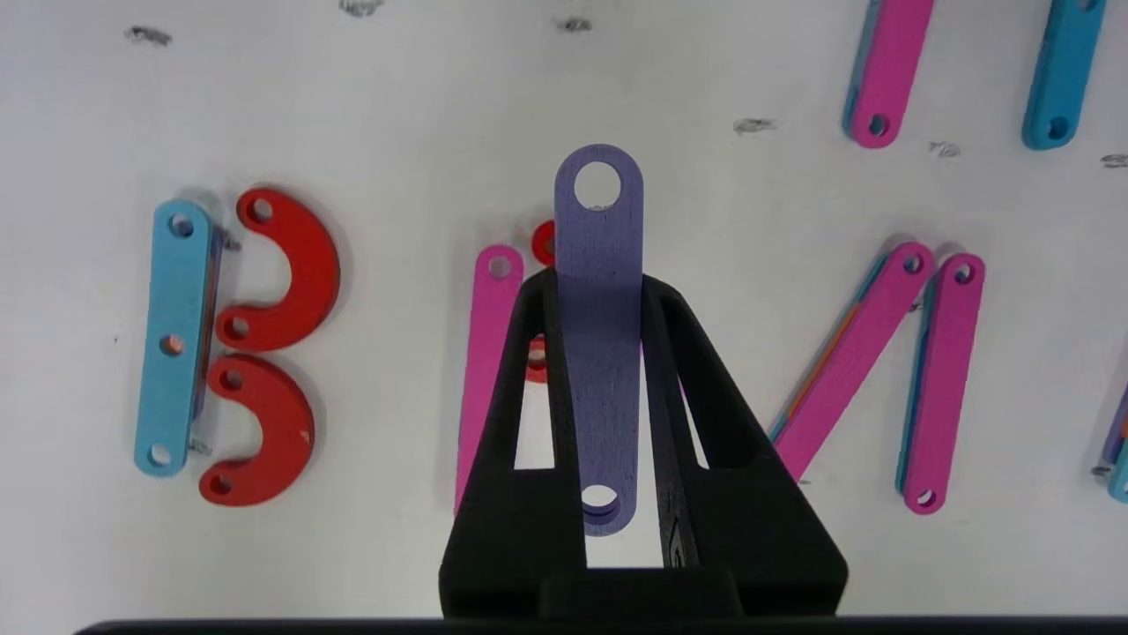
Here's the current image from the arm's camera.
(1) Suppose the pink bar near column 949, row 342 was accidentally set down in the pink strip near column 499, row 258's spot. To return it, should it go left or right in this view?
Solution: Right.
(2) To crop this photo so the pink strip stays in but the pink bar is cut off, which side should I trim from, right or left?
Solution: Right.
